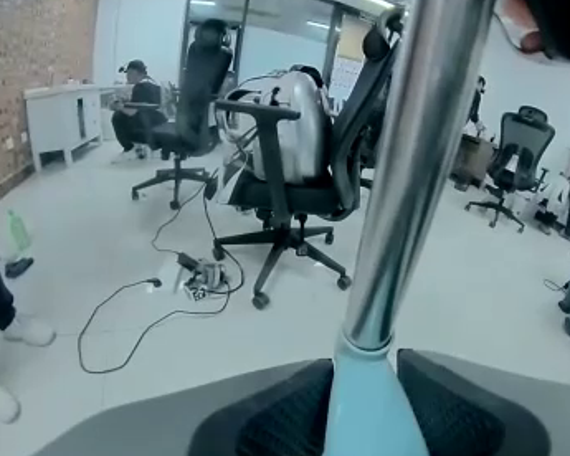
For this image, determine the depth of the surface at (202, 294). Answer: Roughly 1.01 m from the viewpoint.
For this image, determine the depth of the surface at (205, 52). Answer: Roughly 1.33 m from the viewpoint.
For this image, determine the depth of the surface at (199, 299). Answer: Roughly 1.02 m from the viewpoint.
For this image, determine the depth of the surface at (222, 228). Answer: Roughly 1.50 m from the viewpoint.
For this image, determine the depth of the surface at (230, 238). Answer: Roughly 1.23 m from the viewpoint.
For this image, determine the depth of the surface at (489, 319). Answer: Roughly 0.89 m from the viewpoint.
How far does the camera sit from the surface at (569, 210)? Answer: 1.69 m, roughly.
